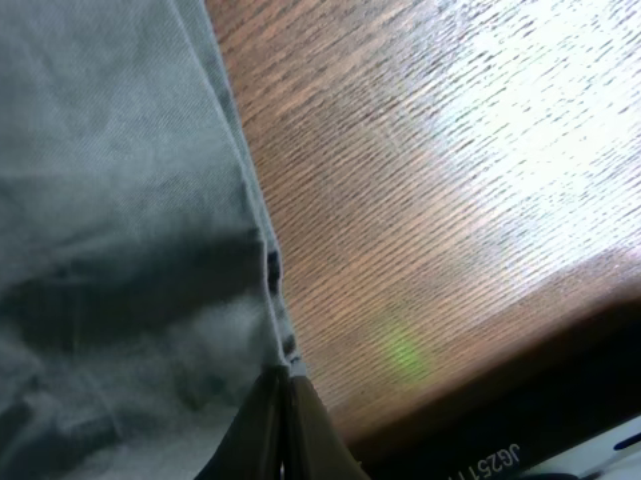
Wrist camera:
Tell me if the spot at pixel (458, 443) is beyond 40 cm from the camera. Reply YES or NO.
NO
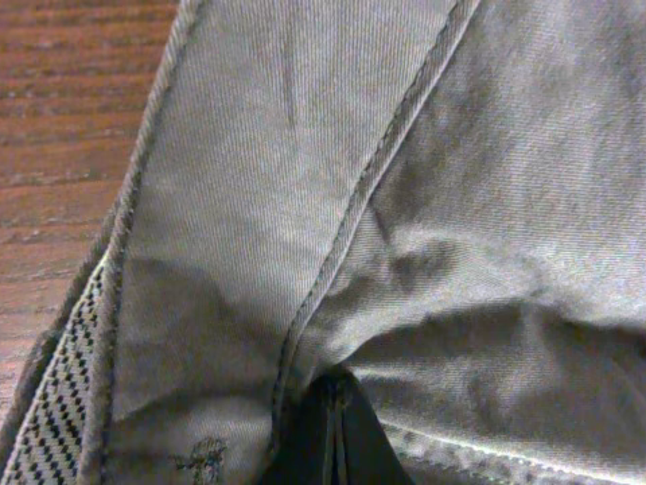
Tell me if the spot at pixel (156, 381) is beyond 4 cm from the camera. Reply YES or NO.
YES
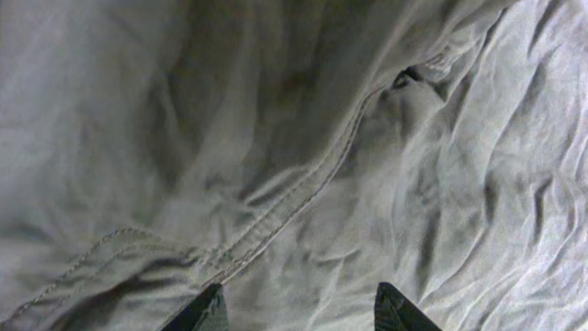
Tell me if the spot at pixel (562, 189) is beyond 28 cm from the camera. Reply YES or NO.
NO
